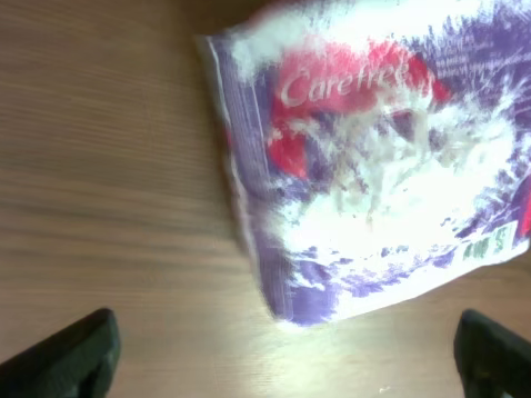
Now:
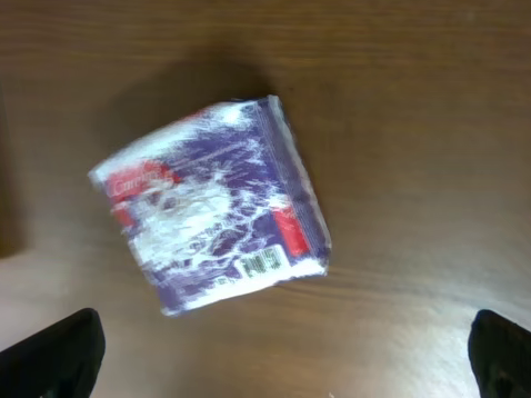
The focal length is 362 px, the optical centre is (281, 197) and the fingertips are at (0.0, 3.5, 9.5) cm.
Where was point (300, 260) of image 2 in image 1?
[521, 242]
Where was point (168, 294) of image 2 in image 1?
[318, 298]
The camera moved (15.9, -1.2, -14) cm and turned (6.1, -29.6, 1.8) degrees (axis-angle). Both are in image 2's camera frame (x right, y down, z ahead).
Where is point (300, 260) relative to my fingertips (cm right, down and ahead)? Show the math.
Match in image 1: (521, 242)
Lens distortion: small
Corrected for the turn = (521, 242) rotated by (-6.1, 29.6, -1.8) degrees = (1020, 321)
Shift in x = 1020 − 300 = 720 px
Pixels from centre = 1020 − 281 = 739 px
Depth = (focal length × move right − pixels from centre × move ahead) ÷ shift = (362 × 15.9 − 739 × (-14)) ÷ 720 = (5755.8 − (-10346)) ÷ 720 = 16101.8 ÷ 720 = 22.4 cm
Right of the camera = (x − centre x) × depth ÷ focal length = (300 − 281) × 22.4 ÷ 362 = 1.2 cm
Down from the camera = (y − centre y) × depth ÷ focal length = (260 − 197) × 22.4 ÷ 362 = 3.9 cm
From the fingertips = (right, down, depth) − fingertips = (1.2, 3.9, 22.4) − (0.0, 3.5, 9.5) = (1.2, 0.4, 12.9) cm
Between the fingers? no
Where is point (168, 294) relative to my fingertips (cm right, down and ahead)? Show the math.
Match in image 1: (318, 298)
Lens distortion: small
Corrected for the turn = (318, 298) rotated by (-6.1, 29.6, -1.8) degrees = (551, 366)
Shift in x = 551 − 168 = 383 px
Pixels from centre = 551 − 281 = 270 px
Depth = (focal length × move right − pixels from centre × move ahead) ÷ shift = (362 × 15.9 − 270 × (-14)) ÷ 383 = (5755.8 − (-3780)) ÷ 383 = 9535.8 ÷ 383 = 24.9 cm
Right of the camera = (x − centre x) × depth ÷ focal length = (168 − 281) × 24.9 ÷ 362 = -7.8 cm
Down from the camera = (y − centre y) × depth ÷ focal length = (294 − 197) × 24.9 ÷ 362 = 6.7 cm
From the fingertips = (right, down, depth) − fingertips = (-7.8, 6.7, 24.9) − (0.0, 3.5, 9.5) = (-7.8, 3.2, 15.4) cm
Between the fingers? no
